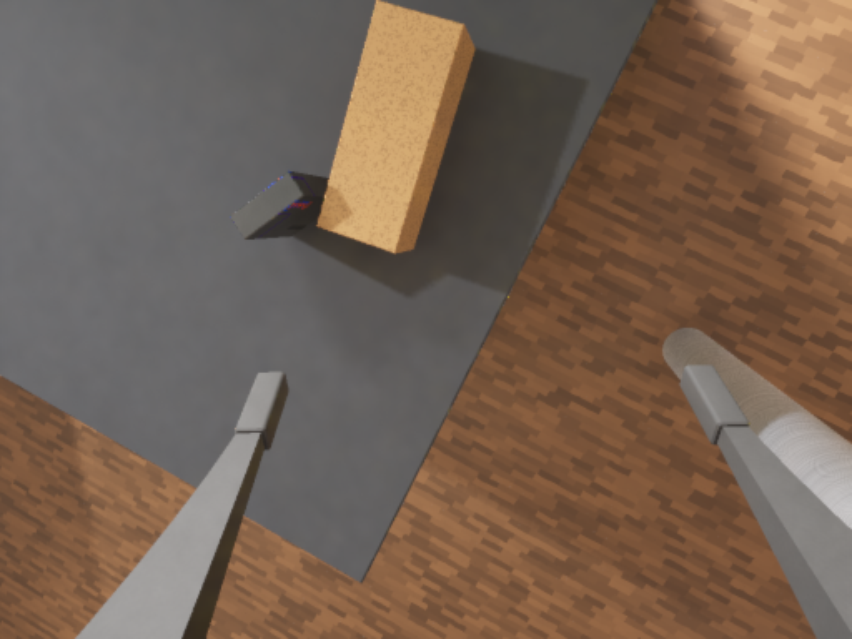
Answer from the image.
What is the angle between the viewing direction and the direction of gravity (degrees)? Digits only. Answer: 16
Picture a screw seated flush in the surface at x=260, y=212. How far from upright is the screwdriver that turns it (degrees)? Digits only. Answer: 1
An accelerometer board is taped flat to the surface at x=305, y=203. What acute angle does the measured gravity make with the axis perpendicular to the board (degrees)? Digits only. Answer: 89
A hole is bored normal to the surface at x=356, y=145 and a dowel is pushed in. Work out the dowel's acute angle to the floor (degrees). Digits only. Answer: 90
